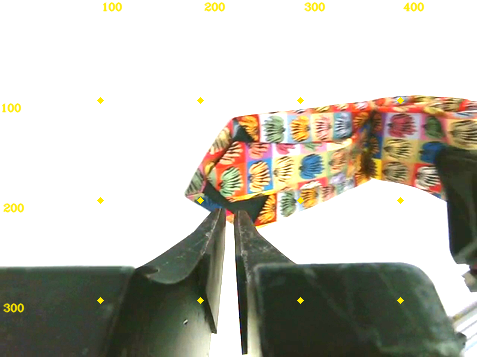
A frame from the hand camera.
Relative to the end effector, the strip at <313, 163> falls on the right.
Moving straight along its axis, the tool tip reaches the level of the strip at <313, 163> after 2.2 inches.
